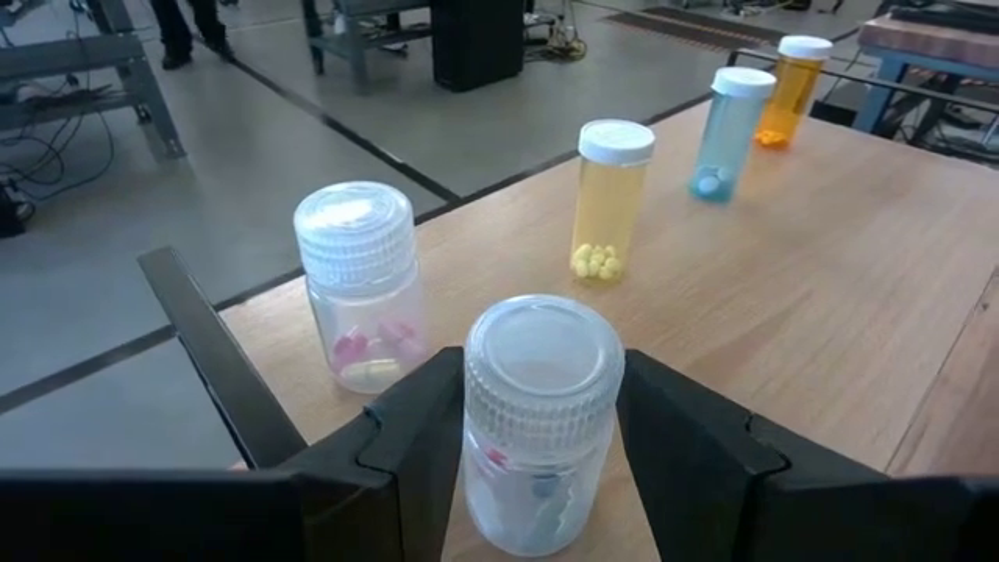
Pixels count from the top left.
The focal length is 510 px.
gripper approach distance the white cap at <615, 139>	9 centimeters
the yellow bottle at <803, 49> above/below tool axis (wrist cam)	Up 8 centimeters
the yellow bottle at <803, 49> forward separation from fingertips along the tool axis	22 centimeters
